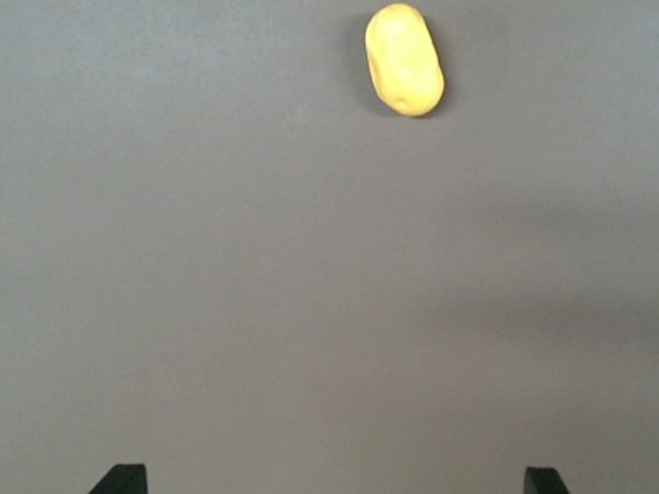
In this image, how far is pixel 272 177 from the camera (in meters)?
0.611

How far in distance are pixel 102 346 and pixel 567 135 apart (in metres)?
0.500

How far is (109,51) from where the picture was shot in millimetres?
604

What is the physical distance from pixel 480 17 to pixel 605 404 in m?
0.395

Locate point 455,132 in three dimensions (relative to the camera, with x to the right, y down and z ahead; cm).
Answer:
(11.7, -10.6, 58.7)

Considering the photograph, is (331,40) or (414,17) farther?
(331,40)

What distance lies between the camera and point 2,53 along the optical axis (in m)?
0.614

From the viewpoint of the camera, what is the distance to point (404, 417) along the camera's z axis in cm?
64.4

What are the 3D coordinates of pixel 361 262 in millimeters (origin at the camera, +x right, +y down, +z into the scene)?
(32, 15, 618)

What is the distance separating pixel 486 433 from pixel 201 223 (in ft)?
1.167

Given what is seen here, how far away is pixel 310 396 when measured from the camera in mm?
650

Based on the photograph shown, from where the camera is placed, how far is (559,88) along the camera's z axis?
57.0 centimetres

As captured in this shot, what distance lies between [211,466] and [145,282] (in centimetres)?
20.7

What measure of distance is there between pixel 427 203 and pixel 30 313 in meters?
0.412

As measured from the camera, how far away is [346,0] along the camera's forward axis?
575 millimetres

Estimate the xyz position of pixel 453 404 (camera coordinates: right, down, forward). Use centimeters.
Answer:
(12.7, 16.0, 63.6)

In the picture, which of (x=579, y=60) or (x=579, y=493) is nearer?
(x=579, y=60)

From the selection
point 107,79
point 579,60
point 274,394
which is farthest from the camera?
point 274,394

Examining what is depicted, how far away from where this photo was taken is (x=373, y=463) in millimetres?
657

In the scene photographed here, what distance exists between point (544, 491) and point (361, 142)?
489mm

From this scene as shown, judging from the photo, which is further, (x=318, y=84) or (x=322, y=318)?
(x=322, y=318)

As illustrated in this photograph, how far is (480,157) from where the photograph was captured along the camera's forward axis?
1.930 feet

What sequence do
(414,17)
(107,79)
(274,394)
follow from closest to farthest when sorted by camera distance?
1. (414,17)
2. (107,79)
3. (274,394)
